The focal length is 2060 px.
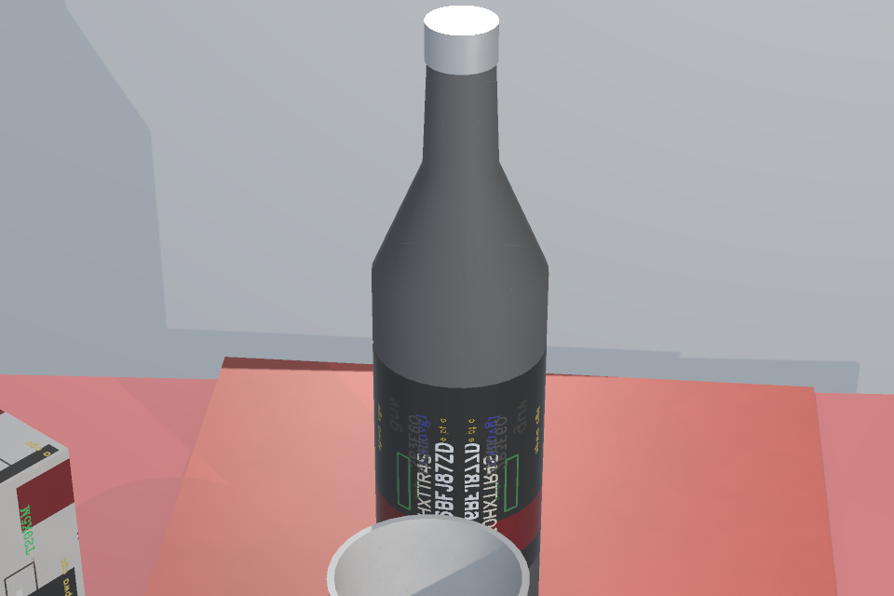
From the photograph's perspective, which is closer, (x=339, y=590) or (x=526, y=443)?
(x=339, y=590)

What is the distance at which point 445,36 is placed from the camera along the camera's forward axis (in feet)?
2.66

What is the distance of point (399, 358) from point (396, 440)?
1.70 inches

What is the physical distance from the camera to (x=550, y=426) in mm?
1107

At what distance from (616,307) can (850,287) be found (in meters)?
0.16

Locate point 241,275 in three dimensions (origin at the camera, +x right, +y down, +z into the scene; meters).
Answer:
(-0.139, -0.015, 1.393)

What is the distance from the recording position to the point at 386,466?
91.2 centimetres

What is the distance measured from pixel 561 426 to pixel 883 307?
36.9cm

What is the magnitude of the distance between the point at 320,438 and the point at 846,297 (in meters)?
0.45

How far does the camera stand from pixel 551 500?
1.05m

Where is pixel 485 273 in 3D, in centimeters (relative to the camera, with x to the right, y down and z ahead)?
(1.6, -1.0, 84.9)

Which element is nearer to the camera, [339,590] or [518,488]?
[339,590]

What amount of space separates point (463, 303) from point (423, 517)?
3.63 inches

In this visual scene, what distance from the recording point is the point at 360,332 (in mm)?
1413

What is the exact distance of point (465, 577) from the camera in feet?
2.85

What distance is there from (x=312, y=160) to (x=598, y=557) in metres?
0.43

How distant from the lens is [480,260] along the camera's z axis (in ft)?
2.78

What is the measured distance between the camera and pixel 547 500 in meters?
1.05

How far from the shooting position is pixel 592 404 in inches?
44.30

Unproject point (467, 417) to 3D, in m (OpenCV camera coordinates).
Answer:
(0.009, 0.051, 0.876)
